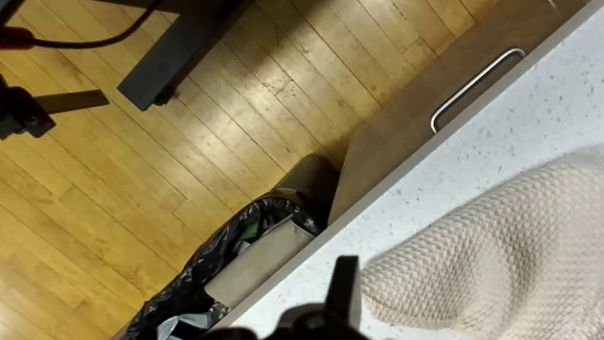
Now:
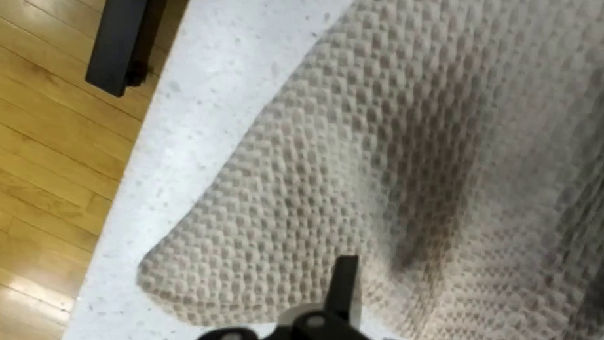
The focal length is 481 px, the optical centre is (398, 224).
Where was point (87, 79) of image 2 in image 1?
[119, 89]
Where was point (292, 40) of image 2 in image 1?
[458, 197]
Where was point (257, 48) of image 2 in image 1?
[440, 195]
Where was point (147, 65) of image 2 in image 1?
[174, 90]
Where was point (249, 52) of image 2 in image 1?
[435, 196]
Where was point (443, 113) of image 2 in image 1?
[527, 253]
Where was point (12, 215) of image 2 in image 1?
out of view
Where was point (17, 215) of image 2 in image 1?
out of view
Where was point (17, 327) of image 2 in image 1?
out of view
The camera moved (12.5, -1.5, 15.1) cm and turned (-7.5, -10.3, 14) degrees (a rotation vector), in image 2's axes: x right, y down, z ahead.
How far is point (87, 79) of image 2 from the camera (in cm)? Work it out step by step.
Match in image 1: (119, 89)
Lens distortion: small
Corrected for the turn = (119, 89) rotated by (7.5, 10.3, -14) degrees = (187, 93)
Parallax in x = 187 - 87 = 100 px
Pixels from centre = 187 - 398 = -211 px
Depth = (focal length * move right - pixels from centre * move ahead) / parallax = (481 * 12.5 - (-211) * 15.1) / 100 = (6012.5 - (-3186.1)) / 100 = 9198.6 / 100 = 92.0 cm
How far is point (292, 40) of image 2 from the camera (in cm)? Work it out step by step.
Match in image 1: (458, 197)
Lens distortion: small
Corrected for the turn = (458, 197) rotated by (7.5, 10.3, -14) degrees = (533, 106)
Parallax in x = 533 - 292 = 241 px
Pixels from centre = 533 - 398 = 135 px
Depth = (focal length * move right - pixels from centre * move ahead) / parallax = (481 * 12.5 - 135 * 15.1) / 241 = (6012.5 - 2038.5) / 241 = 3974 / 241 = 16.5 cm
